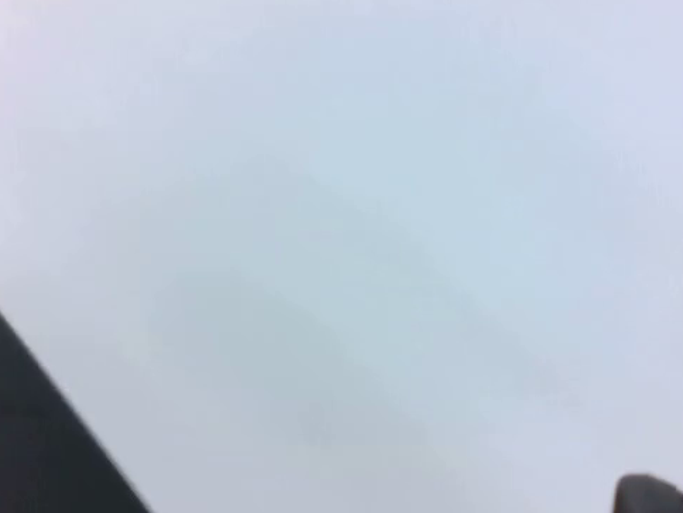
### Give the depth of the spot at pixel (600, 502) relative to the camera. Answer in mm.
385 mm

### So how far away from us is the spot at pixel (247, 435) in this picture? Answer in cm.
51.4 cm

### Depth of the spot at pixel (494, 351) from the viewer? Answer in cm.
40.4 cm

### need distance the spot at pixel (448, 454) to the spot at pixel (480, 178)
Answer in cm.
14.1 cm

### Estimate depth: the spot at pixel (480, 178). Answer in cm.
39.1 cm

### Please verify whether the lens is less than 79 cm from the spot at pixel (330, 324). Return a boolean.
True

